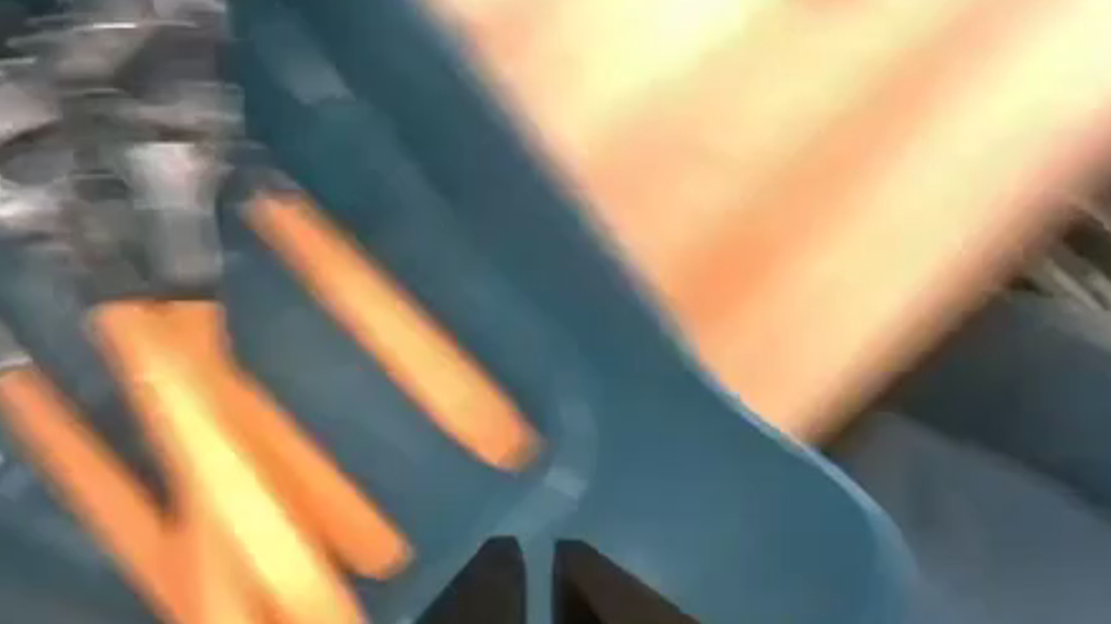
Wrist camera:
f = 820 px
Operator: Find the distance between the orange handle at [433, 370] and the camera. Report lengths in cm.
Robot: The depth is 25.1 centimeters.
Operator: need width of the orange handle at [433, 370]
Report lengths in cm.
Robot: Maybe 2.0 centimeters.
